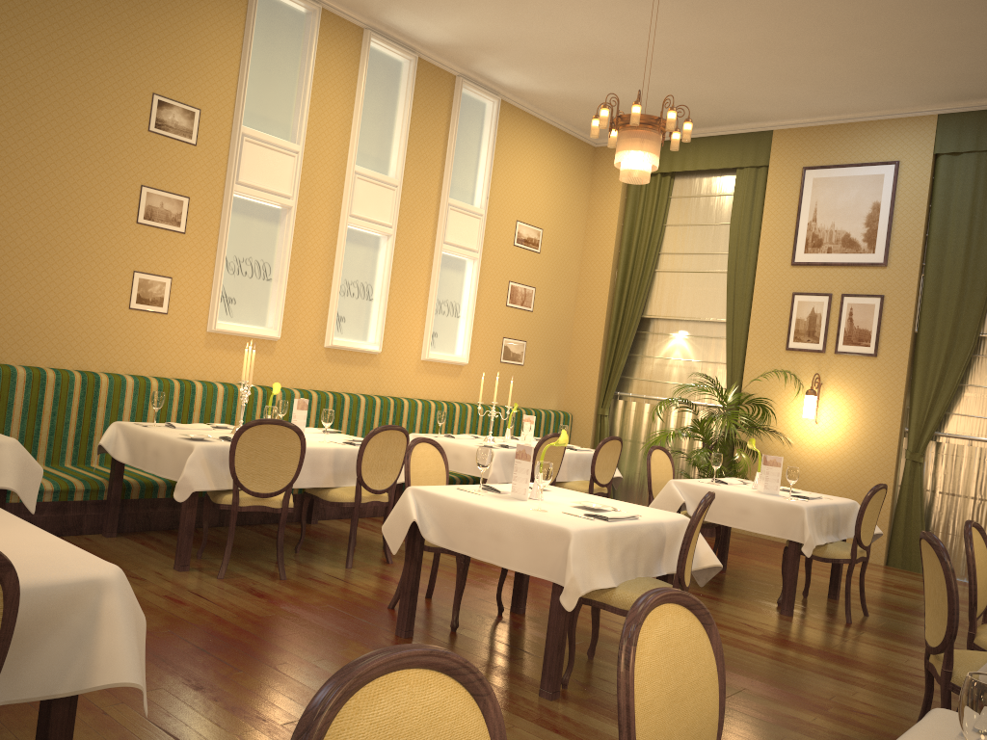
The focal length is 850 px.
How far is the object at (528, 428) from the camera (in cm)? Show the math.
Opposite edges: (528, 414), (527, 445)
Real size ≈ 28.5 cm
Size in pixels = √((528 - 527)² + (445 - 414)²) = 31 px
Depth = focal length · real size / size in pixels = 850 · 28.5 / 31 = 781.5 cm
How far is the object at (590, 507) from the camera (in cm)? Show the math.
Opposite edges: (574, 505), (613, 509)
Real size ≈ 20.0 cm
Size in pixels = √((613 - 574)² + (509 - 505)²) = 39 px
Depth = focal length · real size / size in pixels = 850 · 20.0 / 39 = 435.9 cm
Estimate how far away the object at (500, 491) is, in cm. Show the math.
Opposite edges: (482, 489), (531, 492)
Real size ≈ 26.3 cm
Size in pixels = √((531 - 482)² + (492 - 489)²) = 49 px
Depth = focal length · real size / size in pixels = 850 · 26.3 / 49 = 456.2 cm
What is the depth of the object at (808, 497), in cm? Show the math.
Opposite edges: (790, 496), (822, 498)
Real size ≈ 23.1 cm
Size in pixels = √((822 - 790)² + (498 - 496)²) = 32 px
Depth = focal length · real size / size in pixels = 850 · 23.1 / 32 = 613.6 cm
